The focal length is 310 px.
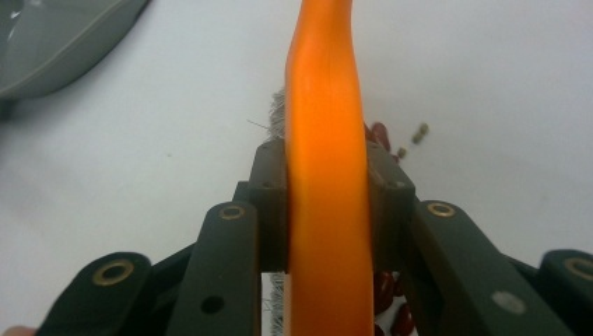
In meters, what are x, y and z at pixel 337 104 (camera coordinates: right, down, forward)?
(0.010, -0.015, 0.074)

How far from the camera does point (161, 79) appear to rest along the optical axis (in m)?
0.216

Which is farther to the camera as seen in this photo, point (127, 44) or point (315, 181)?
point (127, 44)

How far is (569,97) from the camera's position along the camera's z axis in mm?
133

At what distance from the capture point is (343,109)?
74 mm

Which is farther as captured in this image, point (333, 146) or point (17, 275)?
point (17, 275)

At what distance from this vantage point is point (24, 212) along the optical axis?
21.5 cm

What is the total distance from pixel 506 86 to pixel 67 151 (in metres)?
0.281

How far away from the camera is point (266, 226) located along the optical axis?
7.5 centimetres

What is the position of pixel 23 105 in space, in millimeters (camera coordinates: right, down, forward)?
(-233, -53, 258)

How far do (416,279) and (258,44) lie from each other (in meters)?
0.177

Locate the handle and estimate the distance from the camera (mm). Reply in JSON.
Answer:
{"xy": [325, 174], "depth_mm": 70}

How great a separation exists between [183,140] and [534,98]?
18.8 centimetres

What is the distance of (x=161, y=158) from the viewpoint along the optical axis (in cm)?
19.3

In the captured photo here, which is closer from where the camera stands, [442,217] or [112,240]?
[442,217]

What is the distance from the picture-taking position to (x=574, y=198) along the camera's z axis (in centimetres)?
12.1

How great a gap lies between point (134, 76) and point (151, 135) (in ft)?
0.191

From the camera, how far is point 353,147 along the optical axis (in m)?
0.072
